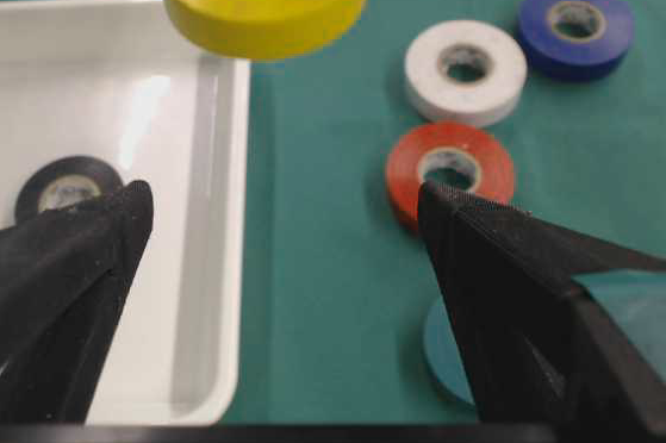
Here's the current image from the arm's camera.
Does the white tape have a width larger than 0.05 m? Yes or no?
yes
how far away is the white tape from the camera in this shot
0.469 m
